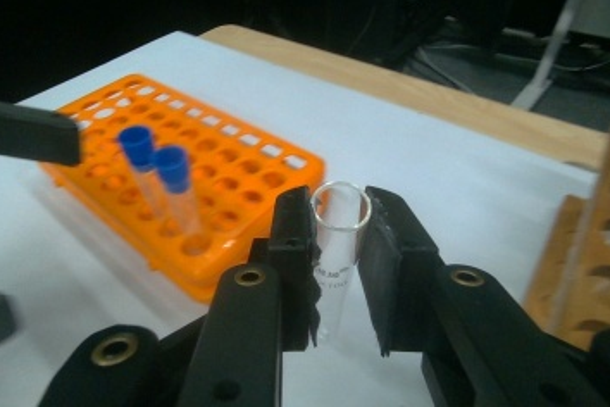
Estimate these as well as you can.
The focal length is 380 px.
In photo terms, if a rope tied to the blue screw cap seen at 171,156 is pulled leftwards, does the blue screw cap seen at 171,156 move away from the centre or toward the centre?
Away from the centre
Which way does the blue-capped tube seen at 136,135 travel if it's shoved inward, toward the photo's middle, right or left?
Right
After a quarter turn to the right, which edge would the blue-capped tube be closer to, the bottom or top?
Top
